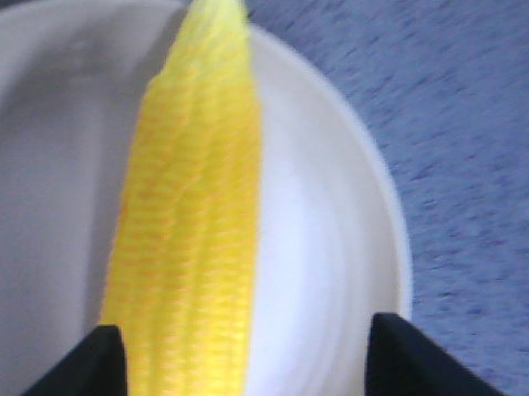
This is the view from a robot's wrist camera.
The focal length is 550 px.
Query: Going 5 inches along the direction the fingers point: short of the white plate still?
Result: no
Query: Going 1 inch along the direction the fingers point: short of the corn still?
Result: yes
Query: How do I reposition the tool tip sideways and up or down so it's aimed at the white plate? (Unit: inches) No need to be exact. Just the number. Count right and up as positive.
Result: [-3, +2]
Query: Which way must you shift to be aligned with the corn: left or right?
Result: left
